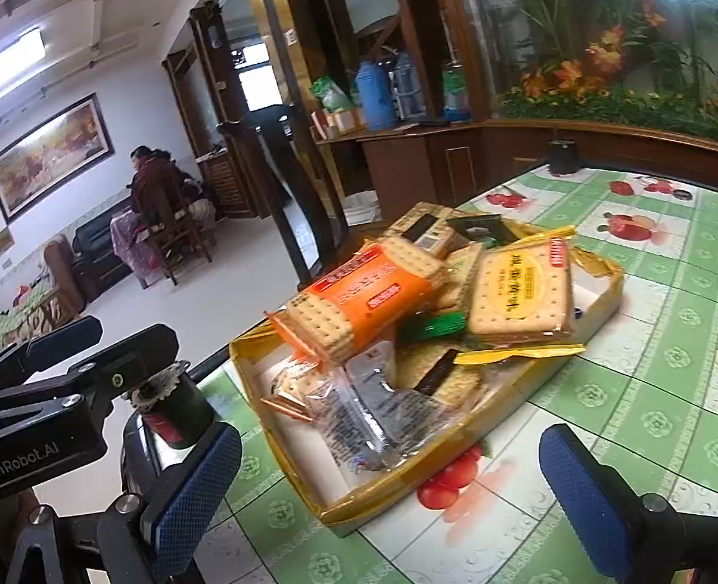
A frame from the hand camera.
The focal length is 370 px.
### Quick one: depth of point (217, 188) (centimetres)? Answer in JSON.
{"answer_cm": 409}

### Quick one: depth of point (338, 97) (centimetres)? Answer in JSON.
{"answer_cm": 184}

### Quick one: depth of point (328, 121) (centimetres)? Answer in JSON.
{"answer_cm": 191}

